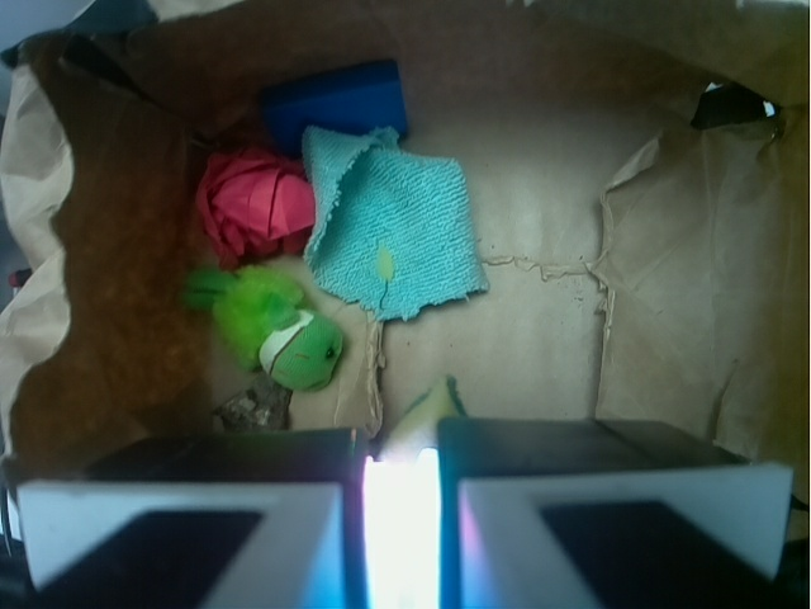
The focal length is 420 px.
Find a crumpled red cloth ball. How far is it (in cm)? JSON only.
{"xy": [255, 204], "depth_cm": 16.5}
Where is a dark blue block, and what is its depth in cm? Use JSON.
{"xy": [336, 100], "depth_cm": 16.6}
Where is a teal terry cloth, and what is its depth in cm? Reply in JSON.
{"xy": [399, 229], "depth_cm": 18.4}
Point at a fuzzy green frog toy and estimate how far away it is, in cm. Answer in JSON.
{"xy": [281, 340], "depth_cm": 17.0}
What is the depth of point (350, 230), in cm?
18.7
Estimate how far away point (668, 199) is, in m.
0.18
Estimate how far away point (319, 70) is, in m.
0.16
